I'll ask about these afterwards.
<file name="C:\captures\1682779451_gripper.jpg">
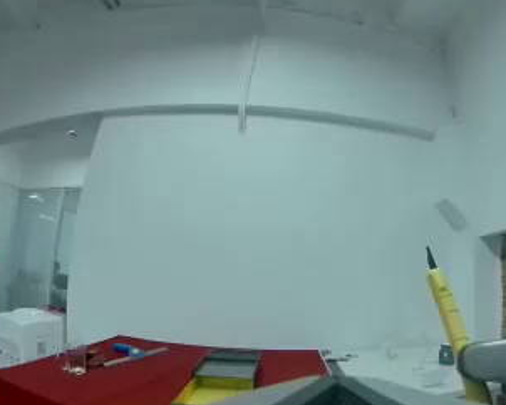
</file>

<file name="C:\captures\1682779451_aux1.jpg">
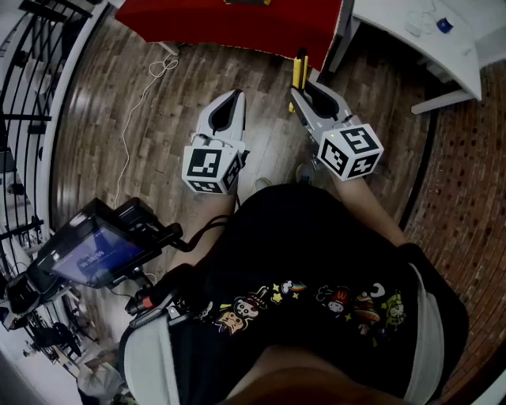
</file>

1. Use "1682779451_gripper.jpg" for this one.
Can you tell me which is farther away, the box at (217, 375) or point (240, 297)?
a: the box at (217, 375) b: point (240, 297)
b: point (240, 297)
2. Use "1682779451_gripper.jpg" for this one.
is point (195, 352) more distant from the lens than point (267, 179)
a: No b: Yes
a: No
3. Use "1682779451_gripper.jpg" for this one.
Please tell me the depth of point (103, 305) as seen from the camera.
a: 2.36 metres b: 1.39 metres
b: 1.39 metres
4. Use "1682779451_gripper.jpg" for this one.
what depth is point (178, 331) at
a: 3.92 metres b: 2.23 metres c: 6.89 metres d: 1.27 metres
d: 1.27 metres
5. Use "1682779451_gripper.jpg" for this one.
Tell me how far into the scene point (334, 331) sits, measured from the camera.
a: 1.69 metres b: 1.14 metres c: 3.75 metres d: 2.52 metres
b: 1.14 metres
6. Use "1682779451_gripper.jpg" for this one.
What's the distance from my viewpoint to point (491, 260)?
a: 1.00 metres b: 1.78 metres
a: 1.00 metres
